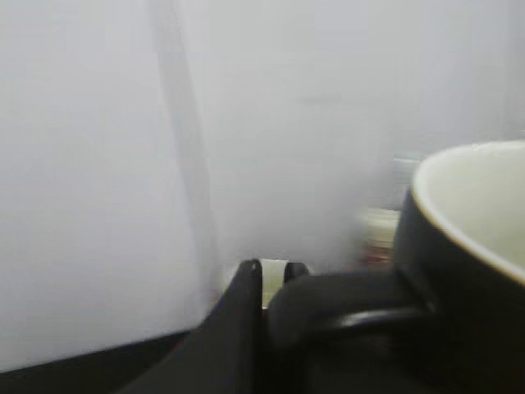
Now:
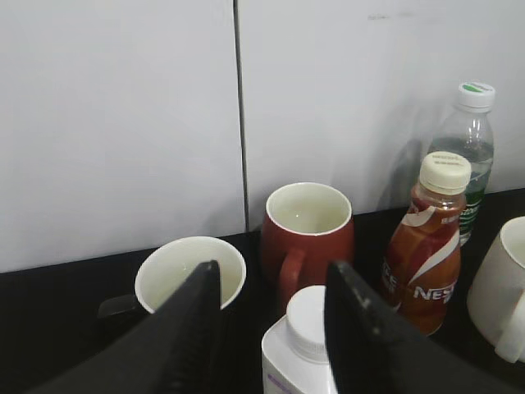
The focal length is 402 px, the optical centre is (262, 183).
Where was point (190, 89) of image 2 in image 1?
[163, 177]
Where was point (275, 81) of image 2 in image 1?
[244, 168]
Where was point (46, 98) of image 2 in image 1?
[22, 192]
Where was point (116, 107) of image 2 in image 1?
[90, 197]
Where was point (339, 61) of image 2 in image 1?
[302, 147]
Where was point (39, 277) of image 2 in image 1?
out of view
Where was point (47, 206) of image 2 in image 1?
[13, 304]
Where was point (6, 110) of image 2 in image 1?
out of view
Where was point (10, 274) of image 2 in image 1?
out of view
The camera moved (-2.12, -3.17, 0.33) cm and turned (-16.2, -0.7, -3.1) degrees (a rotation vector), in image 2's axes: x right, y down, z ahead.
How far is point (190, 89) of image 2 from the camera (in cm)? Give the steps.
In image 1: (163, 177)
Lens distortion: small
Corrected for the turn = (163, 177) rotated by (16.2, 0.7, 3.1) degrees = (167, 54)
Shift in y = 54 − 89 = -35 px
Pixels from centre = 54 − 183 = -129 px
Depth = (focal length × move down − pixels from centre × move ahead) ÷ shift = (402 × (-3.17) − (-129) × 0.33) ÷ (-35) = (-1274.34 − (-42.57)) ÷ (-35) = -1231.77 ÷ (-35) = 35.2 cm
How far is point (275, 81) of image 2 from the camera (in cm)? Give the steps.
In image 1: (244, 168)
Lens distortion: small
Corrected for the turn = (244, 168) rotated by (16.2, 0.7, 3.1) degrees = (252, 49)
Shift in y = 49 − 81 = -32 px
Pixels from centre = 49 − 183 = -134 px
Depth = (focal length × move down − pixels from centre × move ahead) ÷ shift = (402 × (-3.17) − (-134) × 0.33) ÷ (-32) = (-1274.34 − (-44.22)) ÷ (-32) = -1230.12 ÷ (-32) = 38.4 cm
